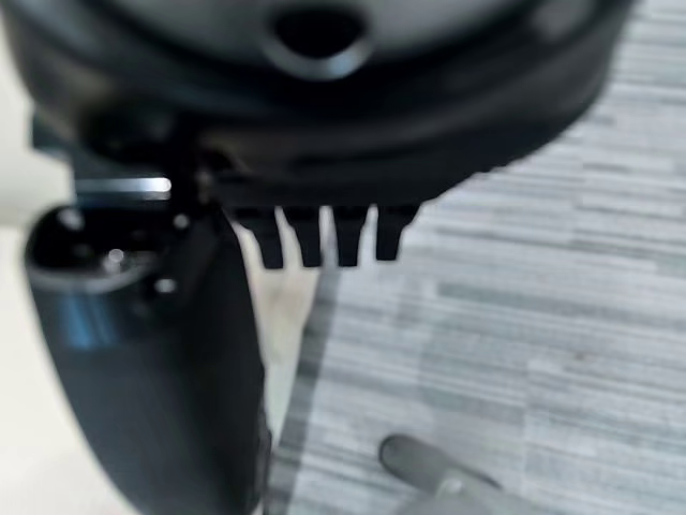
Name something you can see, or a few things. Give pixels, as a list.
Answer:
- striped carpet (515,343)

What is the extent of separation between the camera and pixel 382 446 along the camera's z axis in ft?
1.85

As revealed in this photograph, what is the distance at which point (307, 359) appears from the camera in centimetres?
62.3

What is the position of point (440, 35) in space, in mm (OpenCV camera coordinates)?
(15, -35, 49)

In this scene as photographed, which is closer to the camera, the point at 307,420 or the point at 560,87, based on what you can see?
the point at 560,87

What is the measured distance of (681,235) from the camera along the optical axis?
2.020 ft

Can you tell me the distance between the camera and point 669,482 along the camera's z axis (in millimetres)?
491

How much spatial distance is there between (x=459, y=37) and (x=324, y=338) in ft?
2.00

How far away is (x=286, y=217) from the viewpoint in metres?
0.09

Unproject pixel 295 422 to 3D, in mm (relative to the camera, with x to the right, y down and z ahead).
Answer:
(-87, 283, 597)

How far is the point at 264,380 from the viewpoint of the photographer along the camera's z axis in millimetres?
100

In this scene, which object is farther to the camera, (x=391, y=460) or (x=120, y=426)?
(x=391, y=460)

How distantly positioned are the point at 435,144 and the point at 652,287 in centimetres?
76.1

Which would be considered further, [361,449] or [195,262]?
[361,449]

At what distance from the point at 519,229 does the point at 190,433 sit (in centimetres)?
72.0

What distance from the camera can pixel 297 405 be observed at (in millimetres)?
605

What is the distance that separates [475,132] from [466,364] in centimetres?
59.2

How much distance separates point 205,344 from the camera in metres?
0.06
